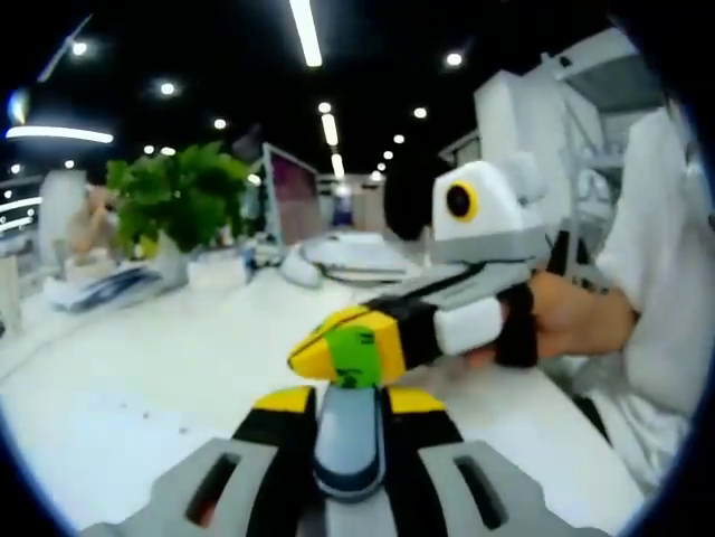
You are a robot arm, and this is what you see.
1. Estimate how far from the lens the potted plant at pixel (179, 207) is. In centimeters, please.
Roughly 27.3 centimeters.
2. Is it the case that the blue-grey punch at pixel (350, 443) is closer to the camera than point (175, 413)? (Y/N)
Y.
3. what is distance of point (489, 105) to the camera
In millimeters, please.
Estimated at 1904 millimeters.
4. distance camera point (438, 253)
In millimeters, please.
Close to 167 millimeters.
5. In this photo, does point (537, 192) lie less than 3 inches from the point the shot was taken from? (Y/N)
N.
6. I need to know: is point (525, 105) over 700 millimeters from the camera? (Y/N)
Y.
